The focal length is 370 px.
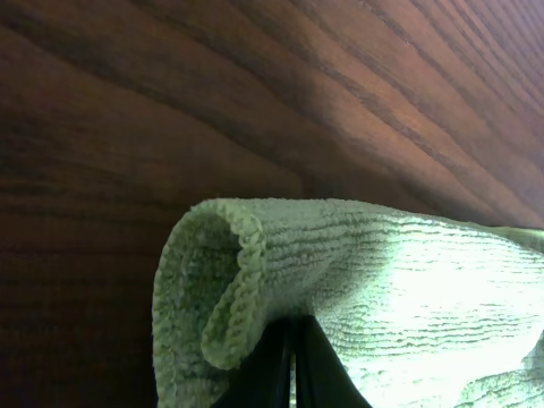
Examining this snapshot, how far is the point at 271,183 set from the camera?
94mm

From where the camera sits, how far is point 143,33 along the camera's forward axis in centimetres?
7.1

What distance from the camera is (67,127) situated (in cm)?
6.6

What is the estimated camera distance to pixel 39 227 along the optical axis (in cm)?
6.5

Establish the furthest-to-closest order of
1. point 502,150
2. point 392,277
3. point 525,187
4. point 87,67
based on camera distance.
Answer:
point 525,187 → point 502,150 → point 392,277 → point 87,67

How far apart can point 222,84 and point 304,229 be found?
1.45 inches

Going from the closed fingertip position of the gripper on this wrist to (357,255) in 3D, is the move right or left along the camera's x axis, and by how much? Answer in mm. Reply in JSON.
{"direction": "right", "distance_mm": 20}

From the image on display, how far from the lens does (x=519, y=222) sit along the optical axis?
211 mm

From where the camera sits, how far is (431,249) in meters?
0.120

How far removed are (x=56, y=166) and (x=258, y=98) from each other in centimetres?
4.5

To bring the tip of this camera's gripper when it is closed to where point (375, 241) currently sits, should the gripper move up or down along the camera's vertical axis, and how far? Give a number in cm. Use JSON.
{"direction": "up", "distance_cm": 2.3}

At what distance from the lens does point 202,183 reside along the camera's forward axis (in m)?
0.083

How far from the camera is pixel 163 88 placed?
0.245ft

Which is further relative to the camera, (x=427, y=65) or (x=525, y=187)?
(x=525, y=187)

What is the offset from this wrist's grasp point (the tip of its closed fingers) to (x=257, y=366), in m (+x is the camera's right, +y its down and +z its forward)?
(-0.006, -0.004, -0.029)

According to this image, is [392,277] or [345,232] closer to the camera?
[345,232]

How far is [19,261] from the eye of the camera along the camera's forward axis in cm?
6.4

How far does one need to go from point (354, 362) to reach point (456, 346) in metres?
0.062

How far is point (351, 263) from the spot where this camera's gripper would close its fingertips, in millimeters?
26

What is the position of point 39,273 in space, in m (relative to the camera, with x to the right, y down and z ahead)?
(-0.041, 0.012, 0.066)

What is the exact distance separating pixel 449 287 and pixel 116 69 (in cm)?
12.9

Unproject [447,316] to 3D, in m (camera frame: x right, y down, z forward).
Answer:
(0.068, 0.044, 0.140)

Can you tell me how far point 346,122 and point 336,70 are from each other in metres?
0.015

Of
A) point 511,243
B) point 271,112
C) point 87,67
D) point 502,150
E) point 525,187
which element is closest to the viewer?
point 87,67

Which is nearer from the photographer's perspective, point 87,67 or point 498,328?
point 87,67

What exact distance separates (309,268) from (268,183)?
0.024 m

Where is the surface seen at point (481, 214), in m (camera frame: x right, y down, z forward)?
(0.103, 0.005, 0.176)
